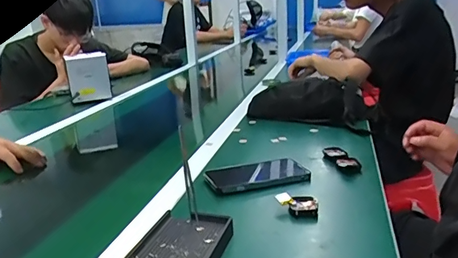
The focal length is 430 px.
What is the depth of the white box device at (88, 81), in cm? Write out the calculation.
Edges: (83, 53), (91, 101)
True span ≈ 15.3 cm
Span in pixels = √((91 − 83)² + (101 − 53)²) = 49 px
Distance = focal length × true span / span in pixels = 430 × 15.3 / 49 = 134.3 cm
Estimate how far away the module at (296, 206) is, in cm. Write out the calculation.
Edges: (274, 197), (318, 204)
True span ≈ 6.1 cm
Span in pixels = √((318 − 274)² + (204 − 197)²) = 45 px
Distance = focal length × true span / span in pixels = 430 × 6.1 / 45 = 58.3 cm
